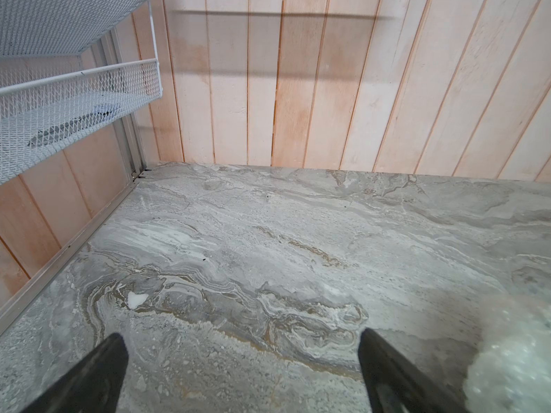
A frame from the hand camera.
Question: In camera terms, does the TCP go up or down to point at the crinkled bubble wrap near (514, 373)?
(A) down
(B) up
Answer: (A)

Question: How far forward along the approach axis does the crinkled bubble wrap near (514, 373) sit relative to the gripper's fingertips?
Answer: 1.5 centimeters

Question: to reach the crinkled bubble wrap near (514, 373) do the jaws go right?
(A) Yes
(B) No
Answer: (A)

